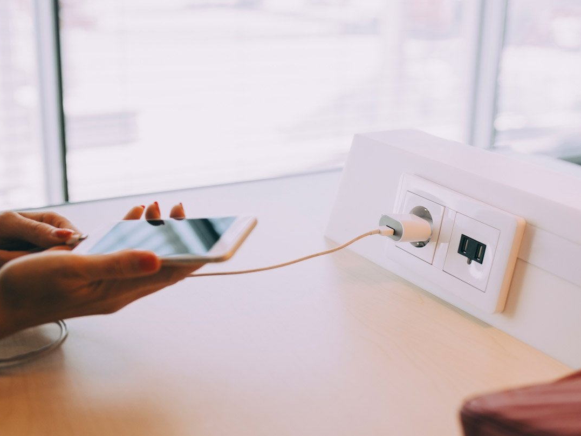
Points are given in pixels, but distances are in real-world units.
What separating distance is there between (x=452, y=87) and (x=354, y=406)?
7.81 feet

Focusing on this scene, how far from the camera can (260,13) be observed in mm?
2293

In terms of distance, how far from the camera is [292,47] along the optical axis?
2.39m

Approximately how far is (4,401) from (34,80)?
1445 millimetres

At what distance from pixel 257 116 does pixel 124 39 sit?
53cm

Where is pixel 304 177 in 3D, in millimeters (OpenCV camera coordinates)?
(27, -77, 1259)

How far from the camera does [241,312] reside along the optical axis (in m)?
0.75

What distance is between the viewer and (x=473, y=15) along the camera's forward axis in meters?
2.65

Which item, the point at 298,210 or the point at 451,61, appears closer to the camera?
the point at 298,210

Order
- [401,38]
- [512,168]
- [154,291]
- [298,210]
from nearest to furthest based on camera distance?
[154,291] → [512,168] → [298,210] → [401,38]

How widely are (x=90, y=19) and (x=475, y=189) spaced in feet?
5.23

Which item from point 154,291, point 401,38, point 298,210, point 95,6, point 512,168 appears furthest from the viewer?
point 401,38

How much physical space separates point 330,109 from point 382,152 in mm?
1712

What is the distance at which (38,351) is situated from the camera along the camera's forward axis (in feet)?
2.18

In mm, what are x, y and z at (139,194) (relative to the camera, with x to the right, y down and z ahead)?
(-259, -40, 1153)

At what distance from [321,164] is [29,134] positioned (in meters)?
1.09

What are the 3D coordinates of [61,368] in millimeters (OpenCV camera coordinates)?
(-217, 143, 642)

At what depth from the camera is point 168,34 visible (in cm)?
214

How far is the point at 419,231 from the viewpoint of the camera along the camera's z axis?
0.76 meters

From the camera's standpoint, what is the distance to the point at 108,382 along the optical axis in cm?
62

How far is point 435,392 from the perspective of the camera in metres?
0.60

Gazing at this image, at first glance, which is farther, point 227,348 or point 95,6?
point 95,6

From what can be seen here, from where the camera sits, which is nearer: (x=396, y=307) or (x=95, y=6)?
(x=396, y=307)
